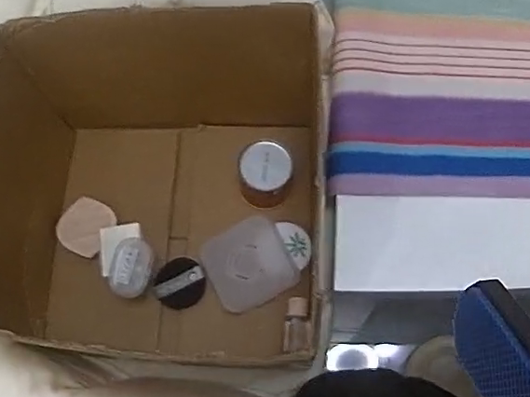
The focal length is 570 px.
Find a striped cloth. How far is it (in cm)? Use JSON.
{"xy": [528, 52], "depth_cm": 58.1}
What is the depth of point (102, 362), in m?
0.545
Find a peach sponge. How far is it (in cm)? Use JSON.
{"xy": [84, 225], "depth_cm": 60.6}
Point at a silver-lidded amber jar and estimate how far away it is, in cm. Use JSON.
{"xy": [265, 171], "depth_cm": 56.1}
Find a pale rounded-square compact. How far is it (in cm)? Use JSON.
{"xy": [251, 264], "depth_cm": 54.3}
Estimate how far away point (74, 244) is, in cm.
59.8
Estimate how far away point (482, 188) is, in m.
0.530
